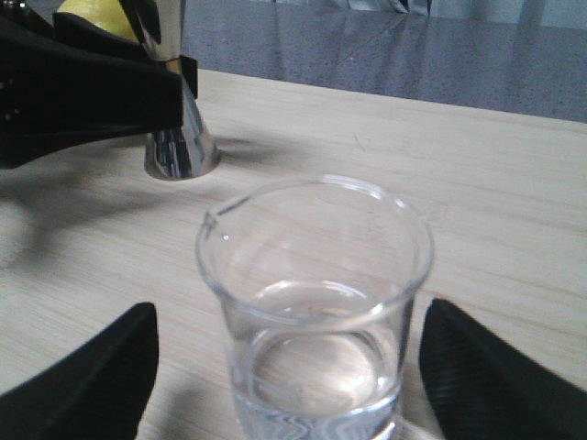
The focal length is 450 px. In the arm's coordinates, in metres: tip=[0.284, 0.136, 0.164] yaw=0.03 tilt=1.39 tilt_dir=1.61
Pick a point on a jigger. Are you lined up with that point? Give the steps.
Jigger: at (182, 151)
Going straight down, the gripper lands at: (305, 390)
Offset right in the picture ≈ -0.056 m
Offset up in the picture ≈ 0.127 m
Picture right, in the arm's axes = (cos(yaw), sin(yaw)) = (cos(0.03), sin(0.03)) = (1.000, 0.030)
Picture up, in the arm's axes = (-sin(yaw), cos(yaw)) = (-0.030, 1.000)
Move = offset right × picture right + offset up × picture up = -0.056 × (1.000, 0.030) + 0.127 × (-0.030, 1.000) = (-0.060, 0.125) m
Goal = tip + move = (0.284, 0.136) + (-0.060, 0.125) = (0.224, 0.261) m
Distance to move = √((-0.060)² + 0.125²) = 0.139 m
Lined up (within 0.02 m)? 0.139 ≥ 0.02, so no
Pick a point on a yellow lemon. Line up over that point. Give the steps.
Yellow lemon: at (106, 14)
Going straight down, the gripper lands at: (305, 390)
Offset right in the picture ≈ -0.119 m
Offset up in the picture ≈ 0.246 m
Picture right, in the arm's axes = (cos(yaw), sin(yaw)) = (cos(0.03), sin(0.03)) = (1.000, 0.030)
Picture up, in the arm's axes = (-sin(yaw), cos(yaw)) = (-0.030, 1.000)
Move = offset right × picture right + offset up × picture up = -0.119 × (1.000, 0.030) + 0.246 × (-0.030, 1.000) = (-0.126, 0.242) m
Goal = tip + move = (0.284, 0.136) + (-0.126, 0.242) = (0.158, 0.378) m
Distance to move = √((-0.126)² + 0.242²) = 0.273 m
Already lined up (within 0.02 m)? 0.273 ≥ 0.02, so no
